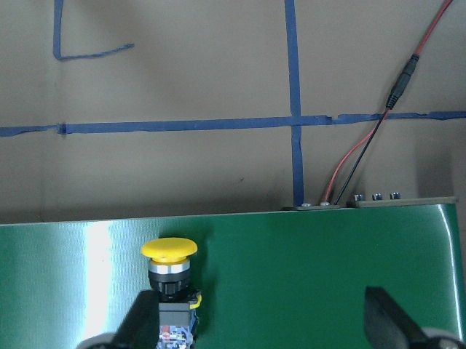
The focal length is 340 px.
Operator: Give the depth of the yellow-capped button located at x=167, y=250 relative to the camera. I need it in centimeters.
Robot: The yellow-capped button located at x=167, y=250 sits about 24.0 cm away.
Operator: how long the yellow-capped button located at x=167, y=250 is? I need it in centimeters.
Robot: Best guess, 4.0 cm.
